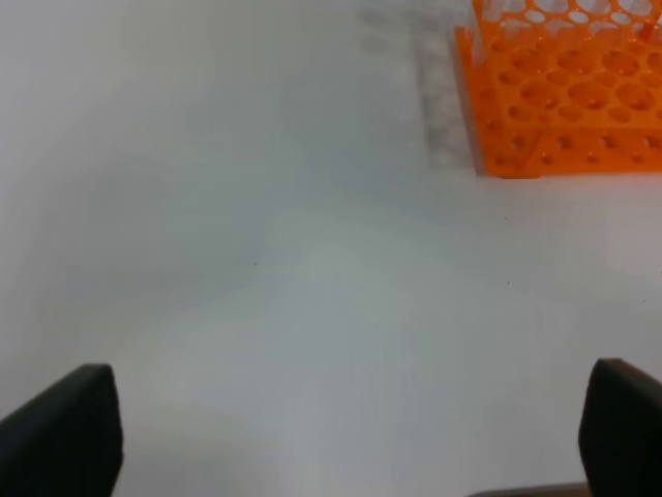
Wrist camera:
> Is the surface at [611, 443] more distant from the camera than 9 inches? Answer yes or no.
No
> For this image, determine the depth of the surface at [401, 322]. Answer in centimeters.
37.7 centimeters
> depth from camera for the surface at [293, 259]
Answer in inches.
15.5 inches
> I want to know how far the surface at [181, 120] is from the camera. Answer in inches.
17.8 inches
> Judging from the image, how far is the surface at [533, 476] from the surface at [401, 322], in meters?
0.109 meters
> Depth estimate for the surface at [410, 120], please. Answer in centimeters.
47.2 centimeters
